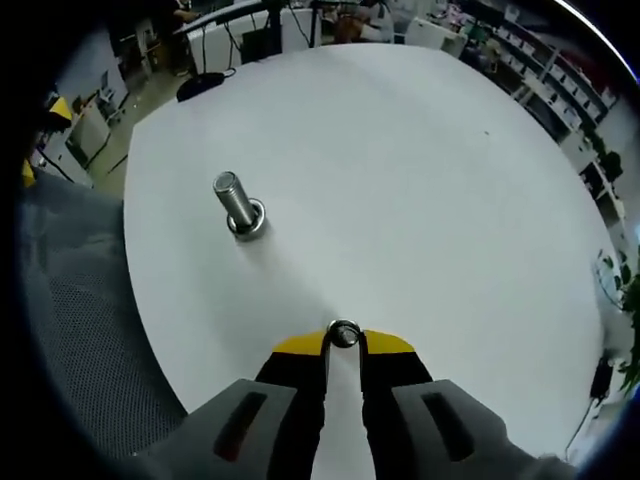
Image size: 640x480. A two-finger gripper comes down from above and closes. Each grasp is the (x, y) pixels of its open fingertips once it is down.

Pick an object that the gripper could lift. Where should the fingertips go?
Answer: [[216, 219], [260, 191]]

